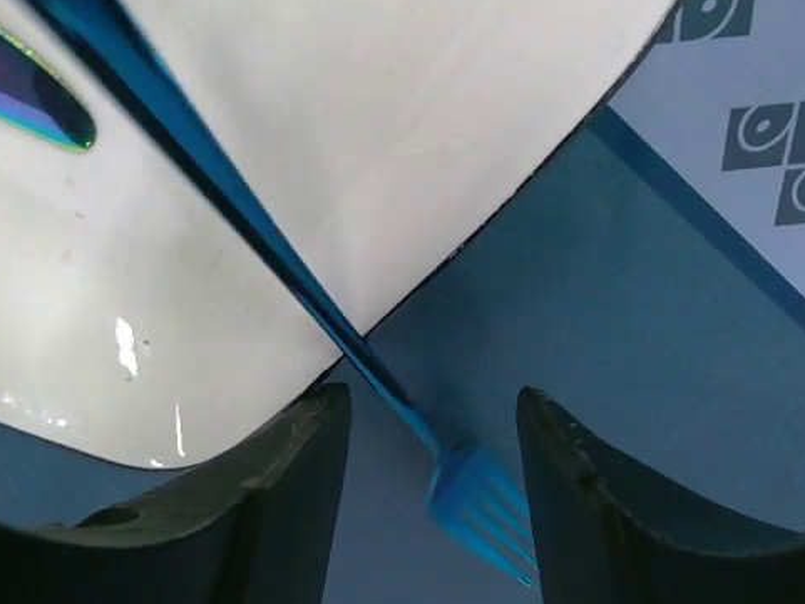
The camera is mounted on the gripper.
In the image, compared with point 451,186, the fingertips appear lower.
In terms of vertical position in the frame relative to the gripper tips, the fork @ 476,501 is further down.
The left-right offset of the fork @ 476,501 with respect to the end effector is 1.3 cm right.
